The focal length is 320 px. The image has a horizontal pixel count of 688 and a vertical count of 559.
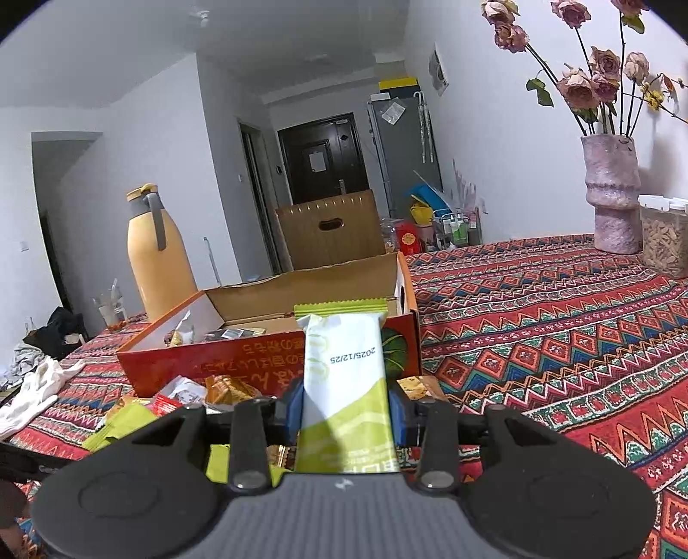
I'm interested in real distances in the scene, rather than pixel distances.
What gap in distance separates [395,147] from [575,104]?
2696mm

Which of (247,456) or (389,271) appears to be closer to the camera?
(247,456)

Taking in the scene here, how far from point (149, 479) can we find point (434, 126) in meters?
3.088

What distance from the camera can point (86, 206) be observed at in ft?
8.680

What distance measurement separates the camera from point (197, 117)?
232.0 cm

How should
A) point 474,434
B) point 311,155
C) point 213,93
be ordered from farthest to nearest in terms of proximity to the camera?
point 311,155, point 213,93, point 474,434

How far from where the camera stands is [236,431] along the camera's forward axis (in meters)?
0.075

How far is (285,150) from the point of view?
444.7 centimetres

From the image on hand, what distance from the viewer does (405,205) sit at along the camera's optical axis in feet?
9.621

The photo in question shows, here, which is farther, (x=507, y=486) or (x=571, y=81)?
(x=571, y=81)

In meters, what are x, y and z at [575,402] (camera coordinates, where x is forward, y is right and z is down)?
(0.188, 0.174, 0.069)

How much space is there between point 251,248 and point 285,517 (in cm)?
335.8

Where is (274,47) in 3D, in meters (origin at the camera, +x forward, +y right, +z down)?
(2.498, -0.752, -2.803)

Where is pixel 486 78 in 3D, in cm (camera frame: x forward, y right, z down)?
(110.2, 66.3, -108.8)

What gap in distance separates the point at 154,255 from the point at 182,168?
8.313ft

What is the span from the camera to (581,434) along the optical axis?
0.159 m

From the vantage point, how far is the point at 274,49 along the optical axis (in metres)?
2.525

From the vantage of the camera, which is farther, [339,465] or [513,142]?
[513,142]

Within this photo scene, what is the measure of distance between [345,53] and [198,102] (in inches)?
76.77

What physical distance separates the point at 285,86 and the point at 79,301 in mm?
4105

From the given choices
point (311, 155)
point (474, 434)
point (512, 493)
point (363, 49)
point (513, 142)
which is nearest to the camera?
point (512, 493)

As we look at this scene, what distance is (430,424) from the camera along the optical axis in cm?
8.1

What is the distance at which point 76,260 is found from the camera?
289.5cm
